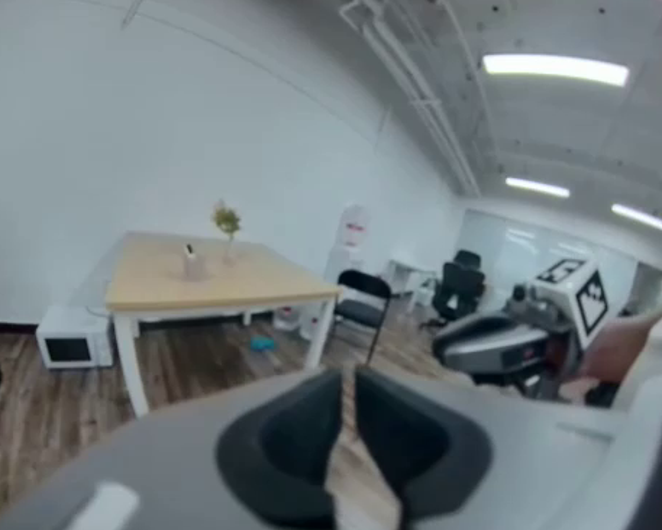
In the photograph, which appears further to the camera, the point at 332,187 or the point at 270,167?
the point at 332,187

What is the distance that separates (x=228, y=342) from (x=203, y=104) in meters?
1.755

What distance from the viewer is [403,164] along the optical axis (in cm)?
283.7

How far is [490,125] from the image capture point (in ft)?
7.141

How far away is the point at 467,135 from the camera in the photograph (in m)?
3.341

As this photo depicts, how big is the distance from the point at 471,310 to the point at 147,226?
3198 mm

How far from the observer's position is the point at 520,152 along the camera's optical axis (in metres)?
3.275

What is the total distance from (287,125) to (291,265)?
3.903 feet

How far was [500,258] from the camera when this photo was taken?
4.147 metres

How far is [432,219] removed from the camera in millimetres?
3983

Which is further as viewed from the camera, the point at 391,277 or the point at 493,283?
the point at 493,283

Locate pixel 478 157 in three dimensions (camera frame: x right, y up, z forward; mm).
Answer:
(3112, 2305, 3767)

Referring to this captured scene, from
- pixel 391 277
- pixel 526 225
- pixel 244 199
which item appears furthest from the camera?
pixel 526 225

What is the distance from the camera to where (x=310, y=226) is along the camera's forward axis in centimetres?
213.9

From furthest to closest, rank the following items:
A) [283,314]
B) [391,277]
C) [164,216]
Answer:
[391,277] → [283,314] → [164,216]

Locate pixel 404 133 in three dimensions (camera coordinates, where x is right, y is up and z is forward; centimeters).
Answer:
(100.7, 182.9, 265.4)

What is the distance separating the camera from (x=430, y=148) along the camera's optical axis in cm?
322.7

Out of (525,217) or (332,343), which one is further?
(525,217)

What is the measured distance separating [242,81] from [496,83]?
322.8 centimetres

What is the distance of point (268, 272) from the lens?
1137 mm

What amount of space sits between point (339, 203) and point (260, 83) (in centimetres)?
135.2

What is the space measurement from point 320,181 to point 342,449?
6.889 ft

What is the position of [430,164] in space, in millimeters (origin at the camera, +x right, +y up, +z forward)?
(1724, 1762, 3368)
